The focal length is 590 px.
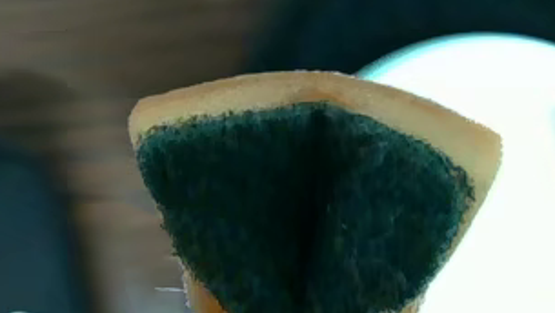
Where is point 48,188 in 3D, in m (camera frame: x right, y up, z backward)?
(-0.080, -0.011, -0.211)

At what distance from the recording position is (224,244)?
81mm

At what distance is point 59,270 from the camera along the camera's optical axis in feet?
0.69

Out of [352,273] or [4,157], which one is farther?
[4,157]

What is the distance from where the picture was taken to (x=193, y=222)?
0.08m

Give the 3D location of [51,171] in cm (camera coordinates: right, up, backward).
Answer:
(-7.9, -0.5, -21.1)

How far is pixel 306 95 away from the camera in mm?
82

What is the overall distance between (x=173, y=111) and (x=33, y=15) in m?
0.16

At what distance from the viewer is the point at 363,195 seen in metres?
0.08

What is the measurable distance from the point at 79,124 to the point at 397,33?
0.12m

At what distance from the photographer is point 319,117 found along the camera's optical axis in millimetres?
80

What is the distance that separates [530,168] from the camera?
226 millimetres

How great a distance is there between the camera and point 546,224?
0.744 ft

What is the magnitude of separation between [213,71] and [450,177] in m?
0.15

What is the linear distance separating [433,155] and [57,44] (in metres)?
0.17

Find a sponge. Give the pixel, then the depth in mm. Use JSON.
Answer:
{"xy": [310, 224], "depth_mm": 80}

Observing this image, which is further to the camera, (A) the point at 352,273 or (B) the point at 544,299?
(B) the point at 544,299
